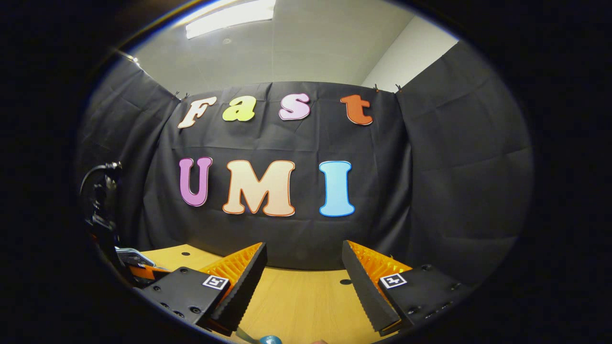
- Is the table at pixel x=306, y=291 nearer the camera than point x=368, y=231, or is it the reverse? Tell me briefly.
- The table at pixel x=306, y=291, I think.
- Is point x=344, y=72 nearer the camera than point x=422, y=249, or is it the reverse? Tell me briefly.
- Point x=422, y=249, I think.
- Is point x=258, y=164 nearer the camera than point x=266, y=100, or is it the reverse? Tell me briefly.
- Point x=258, y=164, I think.
- please estimate depth for point x=199, y=247
Tell me briefly.
- The camera is 64.5cm from point x=199, y=247.
- What's the straight distance from point x=368, y=231 over to point x=422, y=249? Tell me briefly.
- Looks like 37.6cm.
- How far off is point x=358, y=157 from whoever took this picture? Tell me briefly.
- I'd estimate 79.2cm.
- dist point x=358, y=157 to the table at pixel x=306, y=291? Tell me briefly.
- I get 77.7cm.
